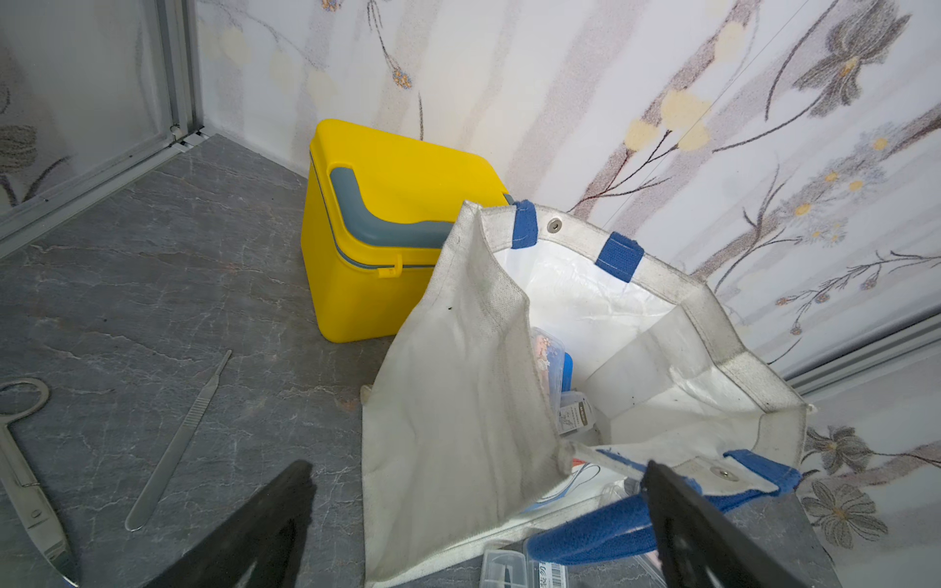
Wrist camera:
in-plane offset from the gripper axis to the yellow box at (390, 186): Left: 0.08m, then up: 0.03m.
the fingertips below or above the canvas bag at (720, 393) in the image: Below.
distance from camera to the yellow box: 0.28m.
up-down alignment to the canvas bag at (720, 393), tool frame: Down: 0.12m.
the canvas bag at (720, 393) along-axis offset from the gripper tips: 0.16m.
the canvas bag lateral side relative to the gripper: Right.
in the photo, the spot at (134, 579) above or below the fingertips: Below.
